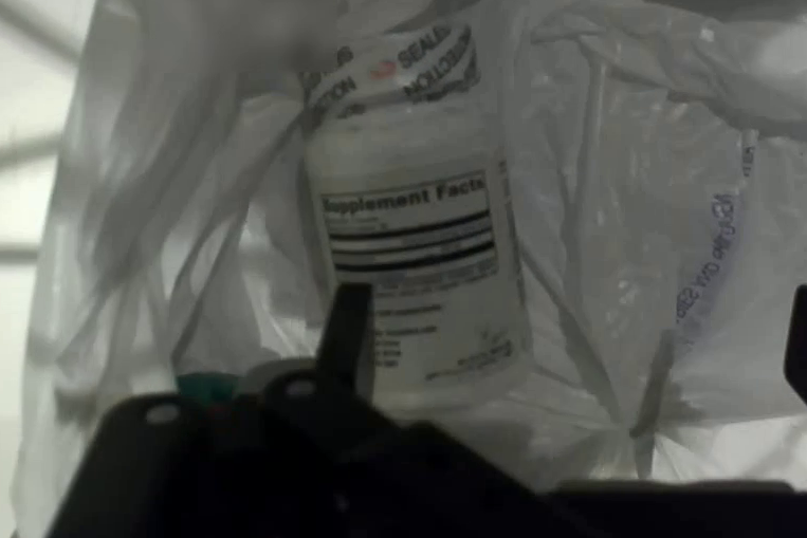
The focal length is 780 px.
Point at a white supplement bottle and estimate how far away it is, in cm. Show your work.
Position in the image: (408, 177)
Edge pixels: (394, 105), (452, 406)
Size in the image = √((452 − 394)² + (406 − 105)²) = 307 px
Physical size ≈ 6.6 cm
Depth = focal length × physical size / size in the image = 780 × 6.6 / 307 = 16.8 cm
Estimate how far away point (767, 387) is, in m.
0.23
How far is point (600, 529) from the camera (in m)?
0.08
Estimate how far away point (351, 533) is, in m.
0.10
